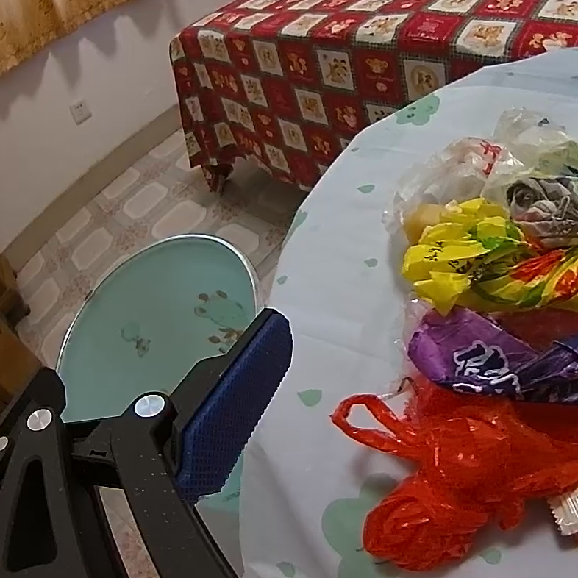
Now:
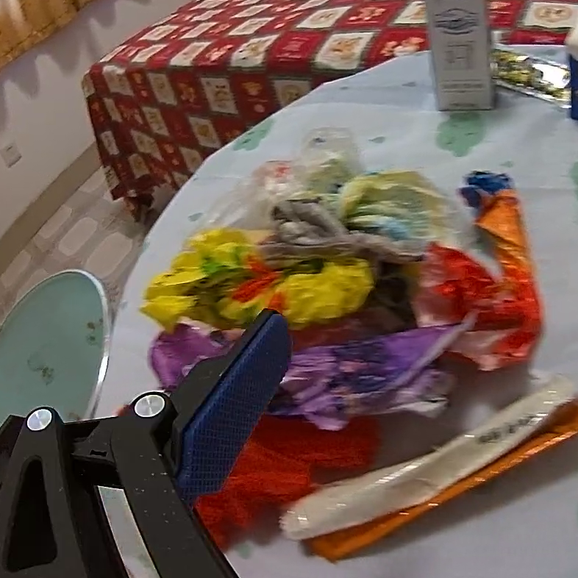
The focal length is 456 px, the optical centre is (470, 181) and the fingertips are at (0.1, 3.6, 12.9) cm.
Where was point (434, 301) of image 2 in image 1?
out of view
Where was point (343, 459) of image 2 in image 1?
out of view
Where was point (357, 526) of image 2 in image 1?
out of view
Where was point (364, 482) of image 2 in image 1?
out of view
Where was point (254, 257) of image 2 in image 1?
[526, 234]
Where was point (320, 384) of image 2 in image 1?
out of view
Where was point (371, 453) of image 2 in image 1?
out of view
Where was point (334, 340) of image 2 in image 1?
out of view
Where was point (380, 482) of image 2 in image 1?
out of view
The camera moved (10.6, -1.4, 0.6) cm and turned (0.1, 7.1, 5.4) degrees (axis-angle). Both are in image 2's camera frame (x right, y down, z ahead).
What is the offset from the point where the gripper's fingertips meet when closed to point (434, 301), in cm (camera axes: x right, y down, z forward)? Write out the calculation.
Same point in image 1: out of view, so can't triangulate
Estimated depth ≈ 21.8 cm
Right of the camera ≈ -1.8 cm
Down from the camera ≈ 5.9 cm
Offset = (right, down, depth) − fingertips = (-1.8, 5.9, 21.8) − (0.1, 3.6, 12.9) = (-1.9, 2.3, 8.9) cm
Between the fingers? no
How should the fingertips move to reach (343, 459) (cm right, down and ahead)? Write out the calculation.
Same point in image 1: out of view, so can't triangulate
Estimated depth ≈ 16.3 cm
Right of the camera ≈ -5.4 cm
Down from the camera ≈ 11.9 cm
Offset = (right, down, depth) − fingertips = (-5.4, 11.9, 16.3) − (0.1, 3.6, 12.9) = (-5.5, 8.3, 3.4) cm
Between the fingers? no
